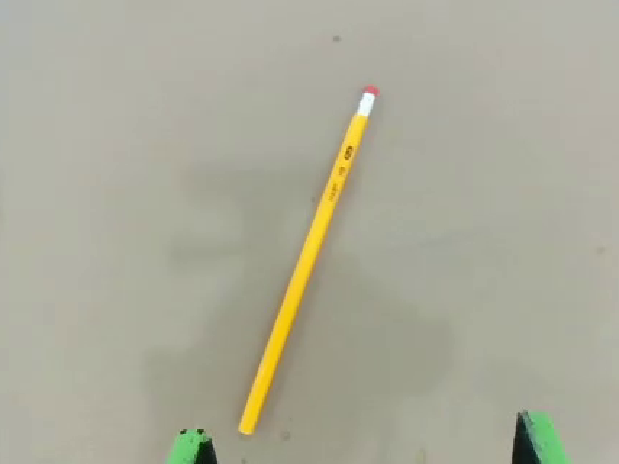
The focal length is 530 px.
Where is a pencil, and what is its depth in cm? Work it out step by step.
Location: (305, 266)
Opposite edges: (244, 433), (371, 86)
Size in pixels = √((371 - 244)² + (433 - 86)²) = 370 px
Real size ≈ 19.0 cm
Depth = focal length · real size / size in pixels = 530 · 19.0 / 370 = 27.2 cm
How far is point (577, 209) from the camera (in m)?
0.29
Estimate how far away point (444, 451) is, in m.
0.29
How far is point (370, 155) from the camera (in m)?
0.26
